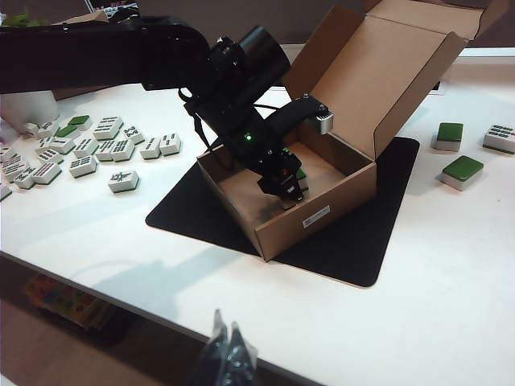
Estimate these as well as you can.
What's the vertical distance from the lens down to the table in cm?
The camera is 38.1 centimetres above the table.
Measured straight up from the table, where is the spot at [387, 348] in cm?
Measured up from the table, the spot at [387, 348] is at 0.0 centimetres.
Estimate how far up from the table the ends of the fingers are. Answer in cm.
The fingertips are 29.3 centimetres off the table.
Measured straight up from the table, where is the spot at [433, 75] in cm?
Measured up from the table, the spot at [433, 75] is at 14.8 centimetres.
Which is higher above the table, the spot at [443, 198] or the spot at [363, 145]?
Of the spot at [443, 198] and the spot at [363, 145], the spot at [363, 145] is higher.
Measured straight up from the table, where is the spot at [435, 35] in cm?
Measured up from the table, the spot at [435, 35] is at 15.6 centimetres.
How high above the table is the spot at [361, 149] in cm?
The spot at [361, 149] is 5.7 centimetres above the table.
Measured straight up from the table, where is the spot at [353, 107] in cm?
The spot at [353, 107] is 8.3 centimetres above the table.
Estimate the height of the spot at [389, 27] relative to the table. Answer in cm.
The spot at [389, 27] is 15.5 centimetres above the table.
